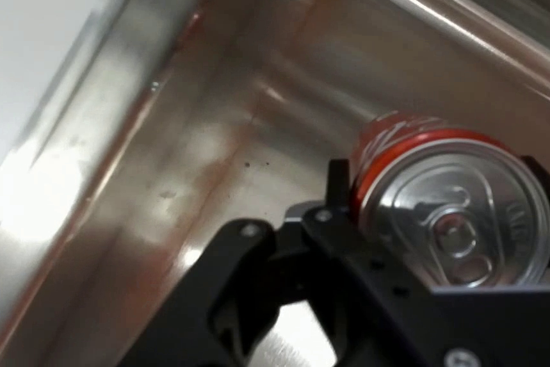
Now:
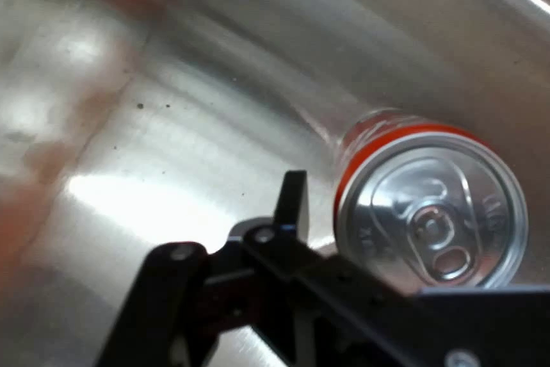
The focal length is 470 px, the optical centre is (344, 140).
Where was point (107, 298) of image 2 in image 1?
hidden
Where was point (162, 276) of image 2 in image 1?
on the gripper
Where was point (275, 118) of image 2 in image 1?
hidden
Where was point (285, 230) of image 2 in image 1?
on the gripper
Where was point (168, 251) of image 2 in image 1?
on the gripper
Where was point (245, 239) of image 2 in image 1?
on the gripper
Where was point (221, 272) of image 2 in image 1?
on the gripper
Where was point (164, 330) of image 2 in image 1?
on the gripper
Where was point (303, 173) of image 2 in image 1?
on the gripper
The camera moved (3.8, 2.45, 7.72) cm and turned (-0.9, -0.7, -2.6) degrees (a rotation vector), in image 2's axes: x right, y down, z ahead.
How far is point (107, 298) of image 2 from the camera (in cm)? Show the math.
Match in image 1: hidden, so can't triangulate
Estimated depth ≈ 23.3 cm
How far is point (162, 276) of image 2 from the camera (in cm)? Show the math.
Match in image 1: it moves with the camera, so can't triangulate
Estimated depth ≈ 10.0 cm
